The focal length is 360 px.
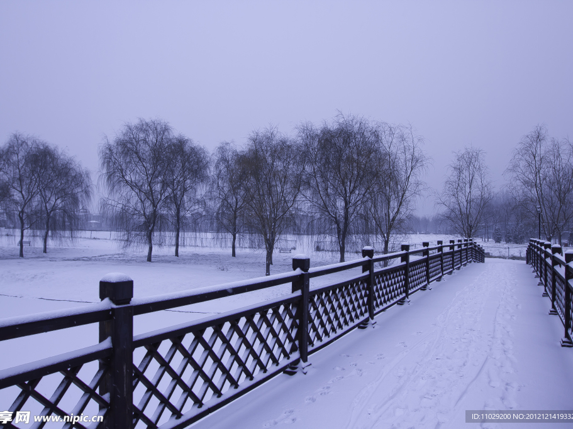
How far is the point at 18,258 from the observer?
80.4 ft

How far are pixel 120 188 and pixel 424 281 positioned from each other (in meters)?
21.9

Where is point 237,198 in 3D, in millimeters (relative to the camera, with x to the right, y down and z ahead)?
(-3506, -1136, 25738)

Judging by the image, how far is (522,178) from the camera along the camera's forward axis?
85.4ft

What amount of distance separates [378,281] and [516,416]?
312 centimetres

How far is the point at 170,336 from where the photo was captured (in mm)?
2222

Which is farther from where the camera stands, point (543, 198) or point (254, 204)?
point (543, 198)

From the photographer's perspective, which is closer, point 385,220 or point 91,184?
point 385,220

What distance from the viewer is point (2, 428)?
5.03ft

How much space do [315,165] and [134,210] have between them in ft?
42.1

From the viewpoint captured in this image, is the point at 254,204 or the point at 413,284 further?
the point at 254,204

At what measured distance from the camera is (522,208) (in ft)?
93.1

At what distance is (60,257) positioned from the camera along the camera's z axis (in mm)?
24921

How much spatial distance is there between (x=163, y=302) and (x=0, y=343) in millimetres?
9592

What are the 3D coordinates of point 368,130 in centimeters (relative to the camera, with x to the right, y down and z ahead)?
(476, -485, 2045)

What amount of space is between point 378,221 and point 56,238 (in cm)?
2438

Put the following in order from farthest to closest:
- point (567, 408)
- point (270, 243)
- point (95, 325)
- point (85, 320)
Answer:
point (270, 243) > point (95, 325) > point (567, 408) > point (85, 320)

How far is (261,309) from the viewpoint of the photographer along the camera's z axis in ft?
10.0

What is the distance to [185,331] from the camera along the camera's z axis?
2309mm

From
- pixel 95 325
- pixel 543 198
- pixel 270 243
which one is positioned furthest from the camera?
pixel 543 198

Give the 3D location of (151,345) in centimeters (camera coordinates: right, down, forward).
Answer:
(-79, 78, 212)

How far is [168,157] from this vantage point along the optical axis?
24944 mm

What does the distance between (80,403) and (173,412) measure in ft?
2.38
